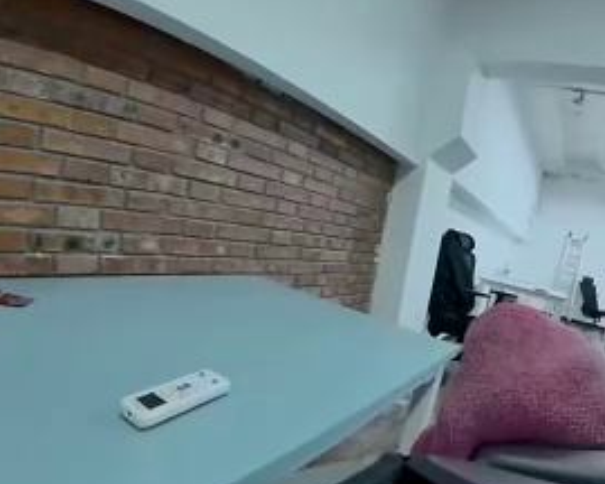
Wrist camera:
Which is farther out, the pink cloth at (x=527, y=386) or the white remote control at (x=175, y=395)?
The white remote control.
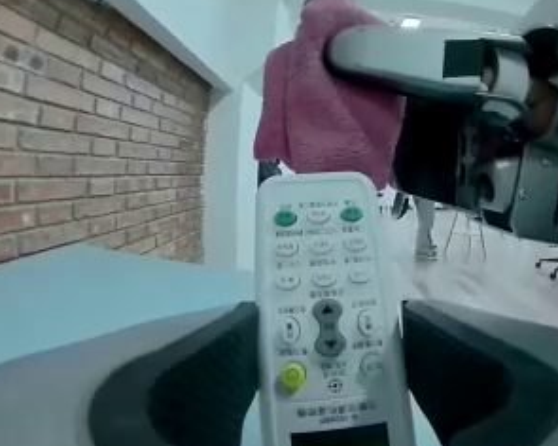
Which is farther out, the spot at (x=343, y=271) or the spot at (x=292, y=142)?
The spot at (x=292, y=142).
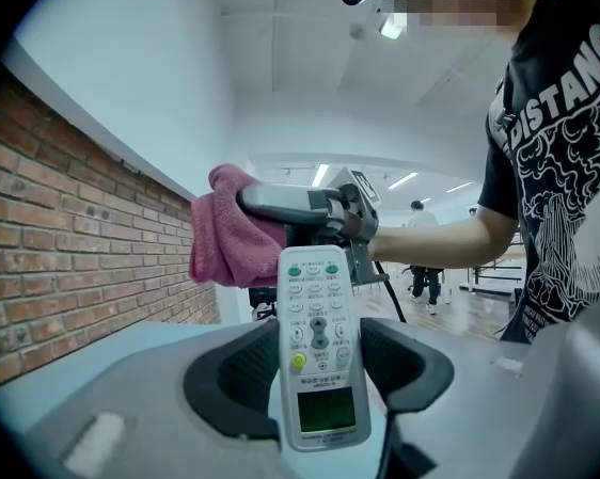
Which is farther out, the spot at (x=249, y=196) or the spot at (x=416, y=187)?
The spot at (x=416, y=187).
